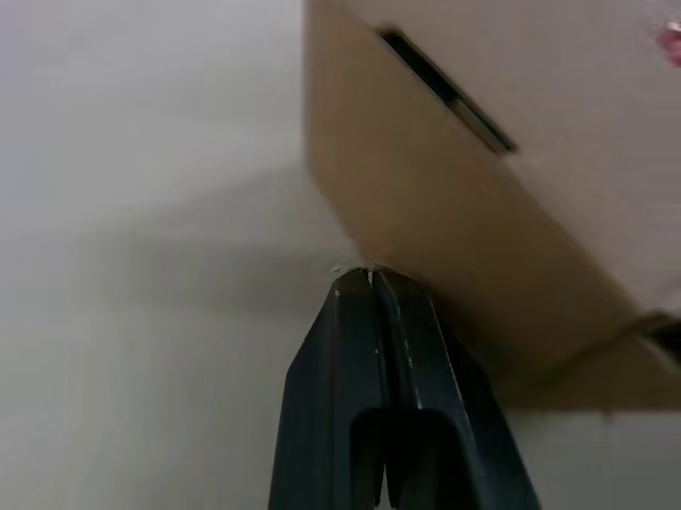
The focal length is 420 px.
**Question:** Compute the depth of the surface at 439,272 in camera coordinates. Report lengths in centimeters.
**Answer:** approx. 8 cm

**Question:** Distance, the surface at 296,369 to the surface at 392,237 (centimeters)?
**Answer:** approx. 4 cm

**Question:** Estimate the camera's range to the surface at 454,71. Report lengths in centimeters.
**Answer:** approx. 6 cm

